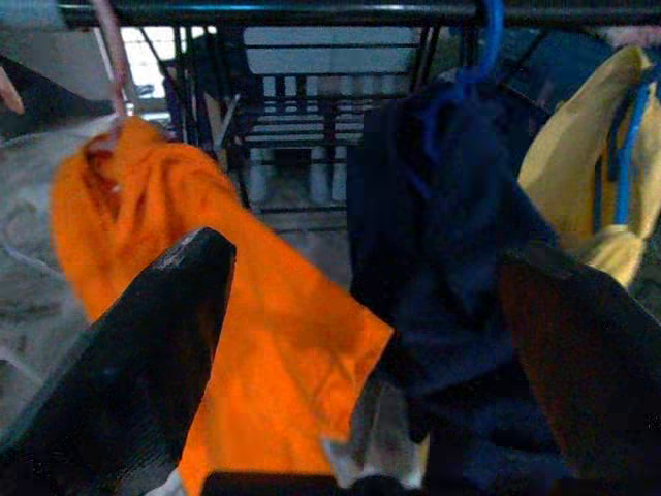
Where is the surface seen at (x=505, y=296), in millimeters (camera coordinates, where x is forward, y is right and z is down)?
(102, 42, 13)

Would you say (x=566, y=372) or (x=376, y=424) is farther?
(x=376, y=424)

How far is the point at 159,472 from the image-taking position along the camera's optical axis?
0.069 m

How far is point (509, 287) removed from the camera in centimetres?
9.9

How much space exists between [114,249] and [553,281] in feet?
0.922

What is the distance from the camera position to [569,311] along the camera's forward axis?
0.248 feet

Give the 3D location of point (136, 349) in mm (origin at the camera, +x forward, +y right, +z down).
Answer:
(64, -30, 16)

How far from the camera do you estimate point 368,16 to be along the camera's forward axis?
0.880 feet

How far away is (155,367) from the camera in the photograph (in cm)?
6.5

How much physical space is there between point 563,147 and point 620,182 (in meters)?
0.058

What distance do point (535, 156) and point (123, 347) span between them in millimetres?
381

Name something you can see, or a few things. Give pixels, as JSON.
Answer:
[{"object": "dark blue garment", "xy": [454, 227]}]

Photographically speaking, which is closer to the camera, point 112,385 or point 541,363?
point 112,385

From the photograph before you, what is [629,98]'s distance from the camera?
0.996 feet

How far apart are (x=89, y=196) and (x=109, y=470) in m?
0.269

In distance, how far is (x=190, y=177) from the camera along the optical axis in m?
0.289

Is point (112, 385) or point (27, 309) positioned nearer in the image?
point (112, 385)

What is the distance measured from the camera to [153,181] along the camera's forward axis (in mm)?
283
